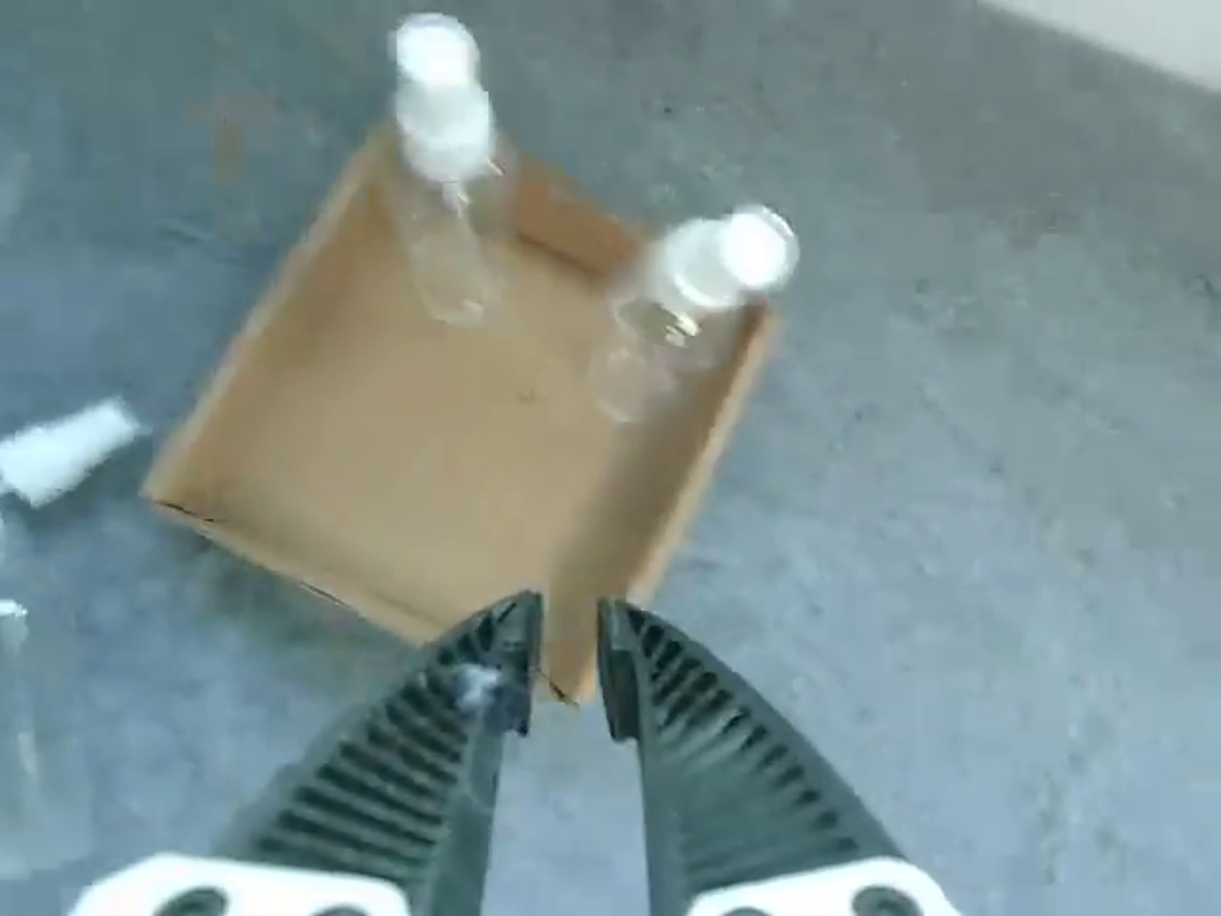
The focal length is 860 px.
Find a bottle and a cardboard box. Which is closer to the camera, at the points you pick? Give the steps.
Bottle: pixel (451, 195), depth ~ 24.0 cm
Cardboard box: pixel (416, 466), depth ~ 31.0 cm
Depths: 24.0 < 31.0
Answer: bottle
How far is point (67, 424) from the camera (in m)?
0.282
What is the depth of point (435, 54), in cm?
19.1
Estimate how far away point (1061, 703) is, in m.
0.335
